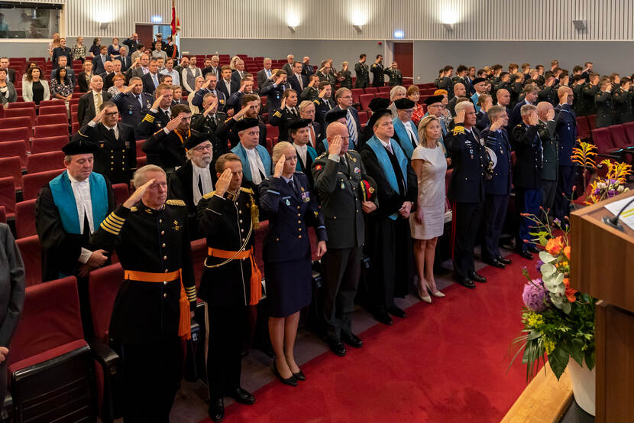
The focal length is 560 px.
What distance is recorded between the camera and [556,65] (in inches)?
554

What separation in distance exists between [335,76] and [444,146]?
823 centimetres

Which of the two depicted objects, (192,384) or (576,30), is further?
(576,30)

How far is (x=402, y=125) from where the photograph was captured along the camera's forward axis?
506 centimetres

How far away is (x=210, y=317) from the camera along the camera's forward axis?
312 centimetres

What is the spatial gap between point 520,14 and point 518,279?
12750 mm

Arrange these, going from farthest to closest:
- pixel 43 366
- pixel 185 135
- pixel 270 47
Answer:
pixel 270 47 > pixel 185 135 > pixel 43 366

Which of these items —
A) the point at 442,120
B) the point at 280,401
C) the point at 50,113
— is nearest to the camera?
the point at 280,401

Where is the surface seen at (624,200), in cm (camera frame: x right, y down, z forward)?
(75, -3, 138)

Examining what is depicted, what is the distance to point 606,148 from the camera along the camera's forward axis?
28.5 feet

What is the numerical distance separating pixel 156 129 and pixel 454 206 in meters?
2.95

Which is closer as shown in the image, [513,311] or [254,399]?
[254,399]

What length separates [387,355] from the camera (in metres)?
3.80

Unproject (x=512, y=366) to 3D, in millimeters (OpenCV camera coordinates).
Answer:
(1274, 1004, 3658)

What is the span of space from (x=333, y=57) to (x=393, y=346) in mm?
17882

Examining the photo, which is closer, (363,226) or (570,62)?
(363,226)

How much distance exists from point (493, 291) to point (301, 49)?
56.7ft

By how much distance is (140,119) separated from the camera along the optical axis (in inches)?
268

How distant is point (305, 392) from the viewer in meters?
3.36

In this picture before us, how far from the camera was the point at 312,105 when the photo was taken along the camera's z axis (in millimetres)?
5434

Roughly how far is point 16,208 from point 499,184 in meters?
4.07

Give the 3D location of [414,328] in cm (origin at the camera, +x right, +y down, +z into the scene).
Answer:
(73, 87, 419)

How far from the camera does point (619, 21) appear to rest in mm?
13914
